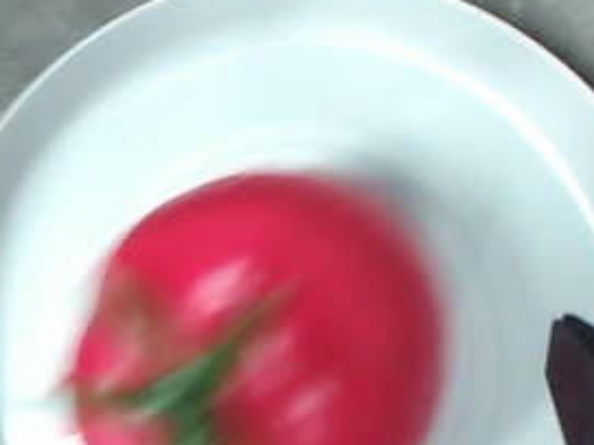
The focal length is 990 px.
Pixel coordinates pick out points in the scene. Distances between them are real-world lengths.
the spot at pixel [316, 426] / the spot at pixel [538, 292] distance	8.1 centimetres
the spot at pixel [329, 64] to the spot at pixel [106, 58] dist	5.9 centimetres
additional distance the spot at pixel [106, 58] beyond the spot at pixel [362, 318]	7.1 centimetres
the spot at pixel [316, 426]-the spot at pixel [544, 42] closer to camera	the spot at pixel [316, 426]
the spot at pixel [183, 222] compared to the spot at pixel [329, 64], nearer	the spot at pixel [183, 222]
